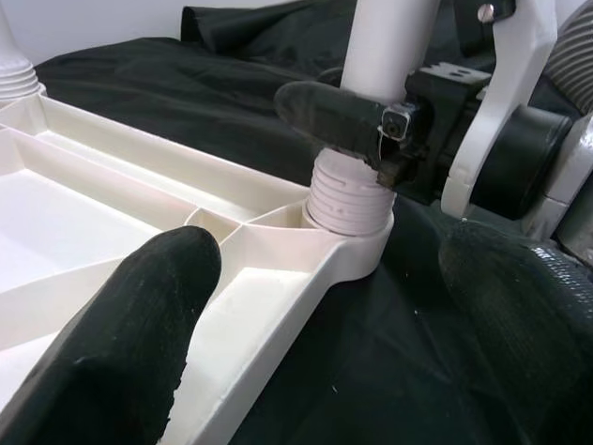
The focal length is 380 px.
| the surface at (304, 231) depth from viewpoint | 8.1 in. |
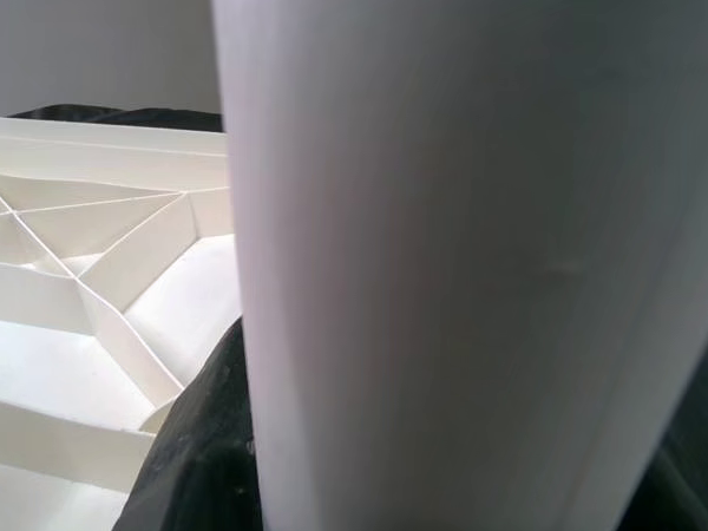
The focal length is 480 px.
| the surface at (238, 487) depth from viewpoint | 2.3 in. |
